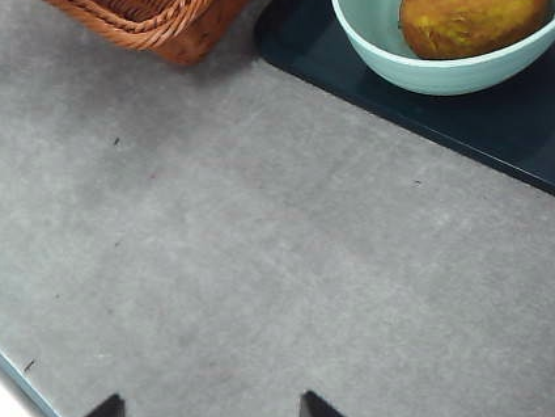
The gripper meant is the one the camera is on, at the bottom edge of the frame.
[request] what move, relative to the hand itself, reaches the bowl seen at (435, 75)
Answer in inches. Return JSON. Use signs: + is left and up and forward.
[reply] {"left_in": -4, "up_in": 2, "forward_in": 7}
